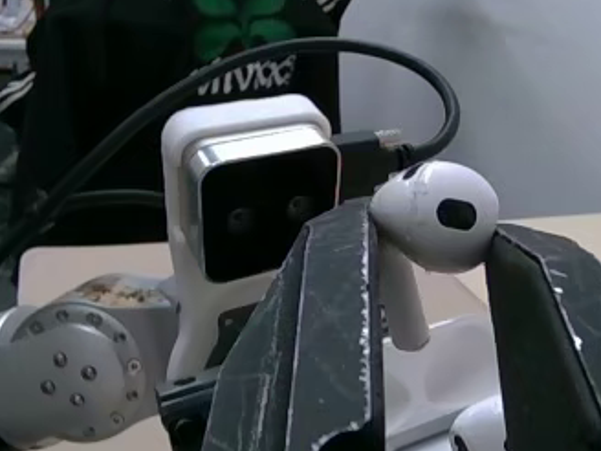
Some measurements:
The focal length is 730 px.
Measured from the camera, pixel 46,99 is 93.4 cm away.
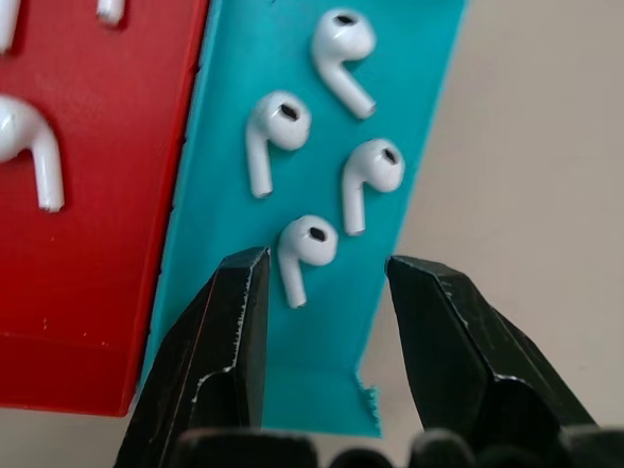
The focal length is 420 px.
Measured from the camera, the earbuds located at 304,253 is 12.7 cm away.
